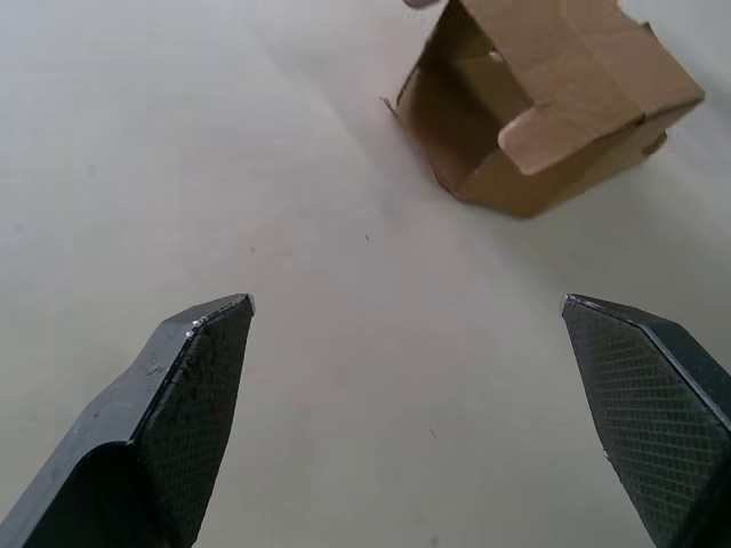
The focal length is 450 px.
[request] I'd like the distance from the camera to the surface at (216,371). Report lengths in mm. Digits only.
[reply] 79
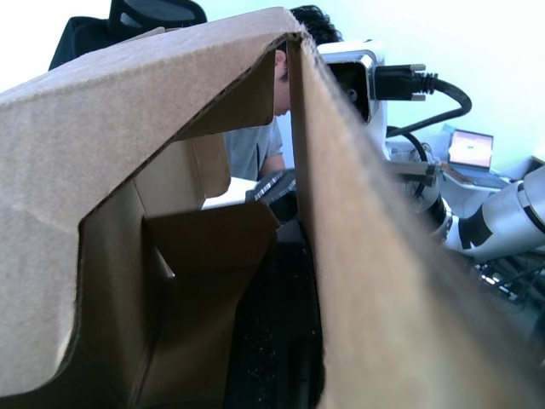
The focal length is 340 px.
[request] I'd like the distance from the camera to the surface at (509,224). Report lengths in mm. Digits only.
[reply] 311
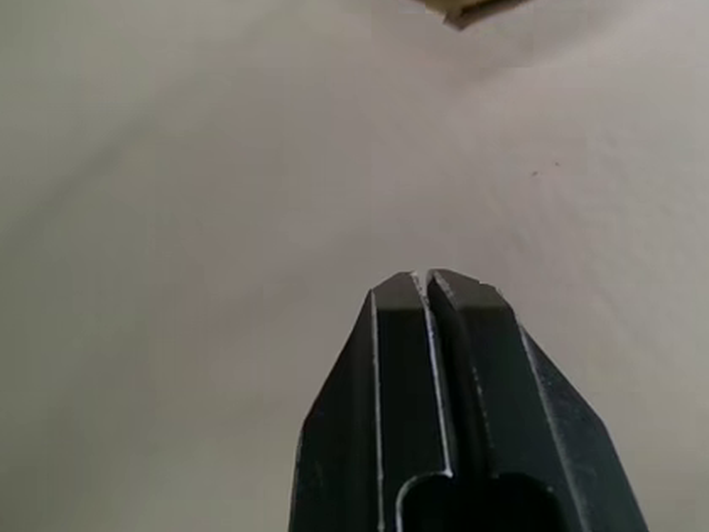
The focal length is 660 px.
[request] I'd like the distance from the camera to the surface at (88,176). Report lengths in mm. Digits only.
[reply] 202
